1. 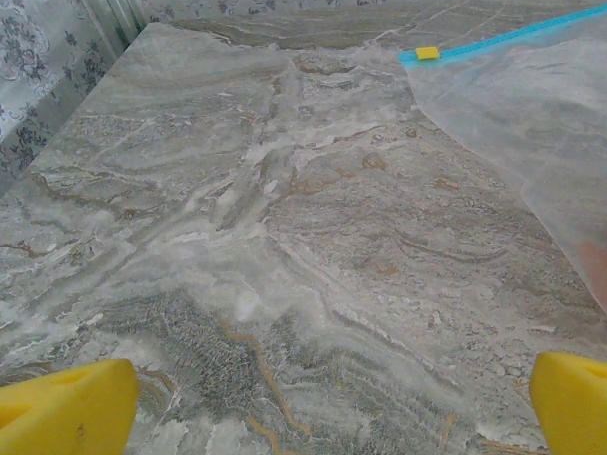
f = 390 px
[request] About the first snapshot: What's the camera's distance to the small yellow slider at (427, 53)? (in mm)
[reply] 296
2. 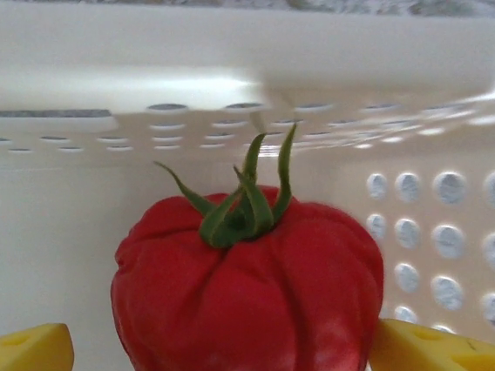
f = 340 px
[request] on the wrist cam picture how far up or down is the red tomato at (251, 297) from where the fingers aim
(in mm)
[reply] up by 24
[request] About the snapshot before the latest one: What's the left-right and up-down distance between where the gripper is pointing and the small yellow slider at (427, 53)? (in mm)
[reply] right by 73, up by 66
